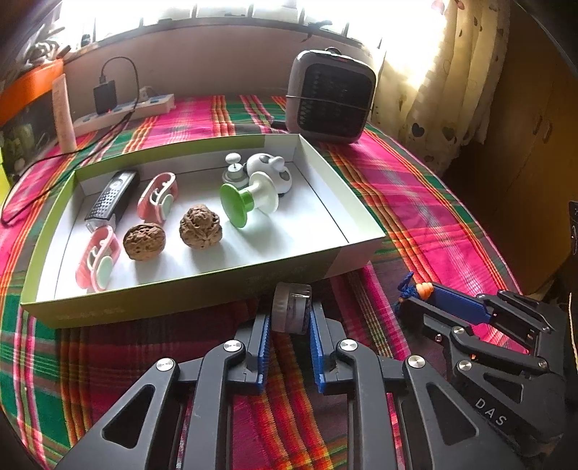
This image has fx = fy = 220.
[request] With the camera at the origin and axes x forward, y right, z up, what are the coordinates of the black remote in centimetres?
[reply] (13.1, -13.8, 4.0)
